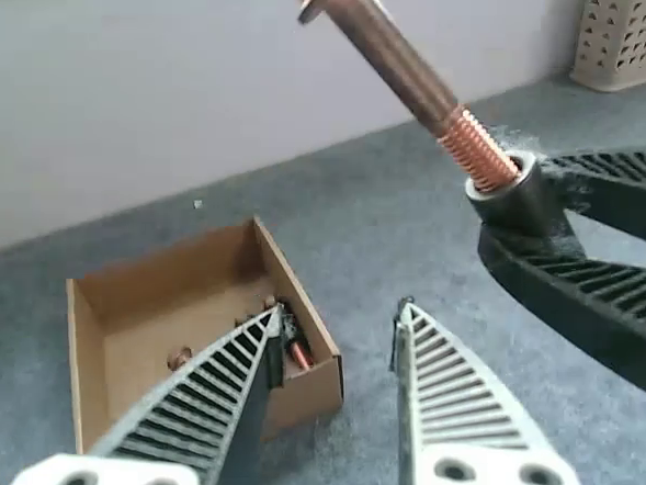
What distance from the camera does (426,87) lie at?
0.110 meters

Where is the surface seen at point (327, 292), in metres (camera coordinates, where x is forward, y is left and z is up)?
(0.395, -0.003, -0.040)

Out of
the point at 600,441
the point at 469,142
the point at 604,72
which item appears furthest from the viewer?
the point at 604,72

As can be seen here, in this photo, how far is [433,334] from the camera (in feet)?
0.365

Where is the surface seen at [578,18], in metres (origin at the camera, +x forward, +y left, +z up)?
(0.589, -0.300, 0.263)

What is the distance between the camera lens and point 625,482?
26.5 centimetres

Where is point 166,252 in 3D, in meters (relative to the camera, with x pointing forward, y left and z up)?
(0.378, 0.120, -0.008)

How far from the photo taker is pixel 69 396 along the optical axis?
0.345m

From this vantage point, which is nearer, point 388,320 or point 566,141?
point 388,320

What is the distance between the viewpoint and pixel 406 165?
1.701 ft

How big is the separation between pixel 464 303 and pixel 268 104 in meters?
0.278

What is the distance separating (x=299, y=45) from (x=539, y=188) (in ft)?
1.335

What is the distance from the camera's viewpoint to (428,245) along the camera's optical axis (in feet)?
1.389

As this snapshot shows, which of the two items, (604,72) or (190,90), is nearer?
(190,90)

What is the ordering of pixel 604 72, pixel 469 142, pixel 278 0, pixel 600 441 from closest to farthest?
1. pixel 469 142
2. pixel 600 441
3. pixel 278 0
4. pixel 604 72

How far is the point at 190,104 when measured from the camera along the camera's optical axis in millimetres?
471

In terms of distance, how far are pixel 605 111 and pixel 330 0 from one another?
549 mm

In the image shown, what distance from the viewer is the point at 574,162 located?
13.2 cm

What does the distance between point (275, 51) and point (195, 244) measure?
0.691 feet

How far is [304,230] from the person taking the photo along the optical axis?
456 mm

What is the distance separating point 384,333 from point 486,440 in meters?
0.278

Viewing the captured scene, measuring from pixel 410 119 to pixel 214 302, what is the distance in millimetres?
331

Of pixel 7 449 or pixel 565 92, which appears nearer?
pixel 7 449
